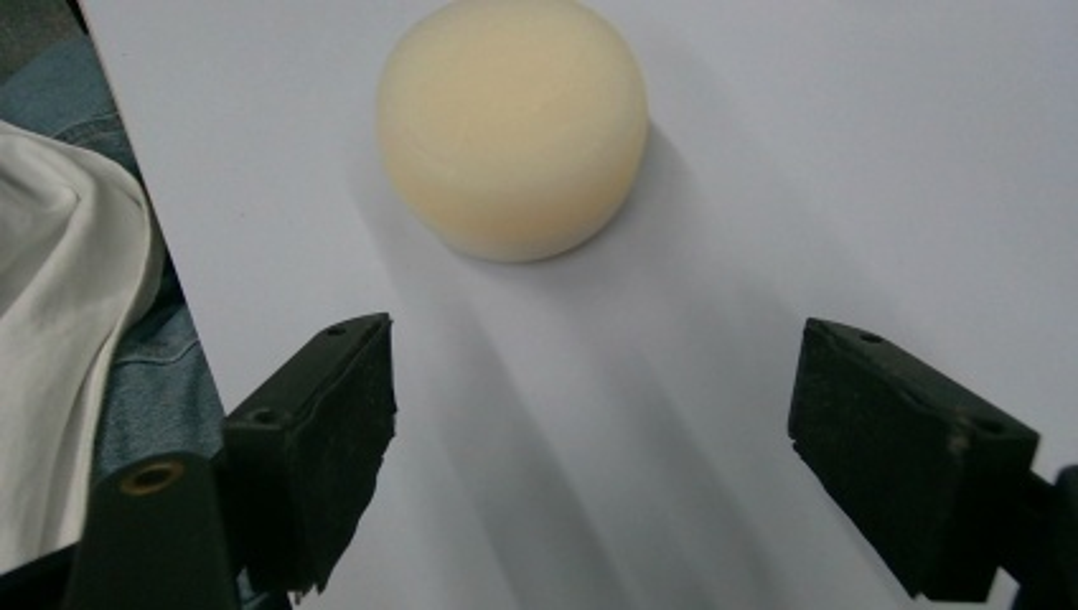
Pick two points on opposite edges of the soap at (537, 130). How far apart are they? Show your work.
Real span: about 6.3 cm
Opposite edges: (377, 130), (649, 130)
Span in the image = 649 - 377 = 272 px
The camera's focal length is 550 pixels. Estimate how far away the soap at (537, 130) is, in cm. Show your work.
Depth = focal length * real span / span in the image = 550 * 6.3 / 272 = 12.7 cm
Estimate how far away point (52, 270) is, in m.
0.231
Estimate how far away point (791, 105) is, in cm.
16.1
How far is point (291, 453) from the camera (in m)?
0.064
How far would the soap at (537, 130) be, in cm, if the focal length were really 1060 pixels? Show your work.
Depth = focal length * real span / span in the image = 1060 * 6.3 / 272 = 24.6 cm
